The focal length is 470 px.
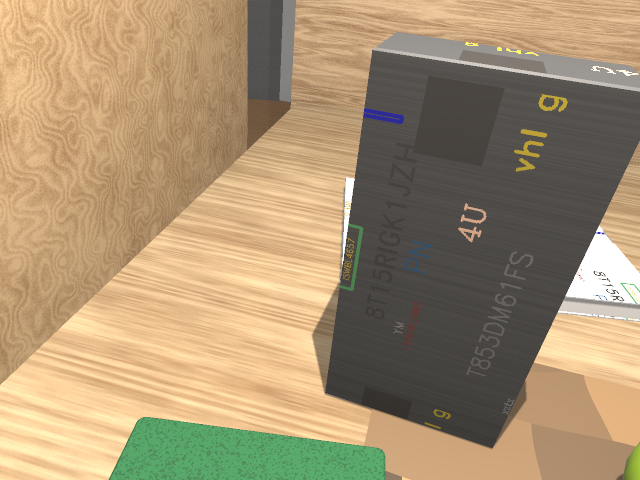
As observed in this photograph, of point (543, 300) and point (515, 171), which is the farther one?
point (543, 300)

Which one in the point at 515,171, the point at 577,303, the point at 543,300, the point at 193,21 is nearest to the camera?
the point at 515,171

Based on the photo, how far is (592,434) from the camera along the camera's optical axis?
24.1 cm

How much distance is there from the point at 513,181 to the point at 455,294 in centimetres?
5.3

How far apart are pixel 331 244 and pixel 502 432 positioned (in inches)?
7.19

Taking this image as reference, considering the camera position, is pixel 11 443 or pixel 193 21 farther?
pixel 193 21

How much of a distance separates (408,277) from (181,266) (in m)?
0.191

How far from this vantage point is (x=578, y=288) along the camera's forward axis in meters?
0.323

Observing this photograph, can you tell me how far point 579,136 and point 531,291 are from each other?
6.1cm

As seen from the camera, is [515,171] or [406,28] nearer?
[515,171]

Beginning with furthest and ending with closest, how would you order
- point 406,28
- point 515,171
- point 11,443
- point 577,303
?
point 406,28
point 577,303
point 11,443
point 515,171

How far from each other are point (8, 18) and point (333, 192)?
0.899 ft

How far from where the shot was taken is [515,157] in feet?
0.514

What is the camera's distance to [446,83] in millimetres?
152

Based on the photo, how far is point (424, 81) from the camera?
154 millimetres

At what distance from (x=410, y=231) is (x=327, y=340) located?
4.78 inches

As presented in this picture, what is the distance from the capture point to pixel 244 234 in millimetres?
372

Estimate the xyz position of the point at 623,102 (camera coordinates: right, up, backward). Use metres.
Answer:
(0.090, 0.041, -0.139)

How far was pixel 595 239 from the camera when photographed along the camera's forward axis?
1.252 feet

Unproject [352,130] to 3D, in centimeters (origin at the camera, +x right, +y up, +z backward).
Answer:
(4.1, 13.8, -59.3)

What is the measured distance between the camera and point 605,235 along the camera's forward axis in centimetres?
38.9

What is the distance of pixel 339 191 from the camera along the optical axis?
448mm

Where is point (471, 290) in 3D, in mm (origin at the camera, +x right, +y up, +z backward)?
(61, -20, -188)
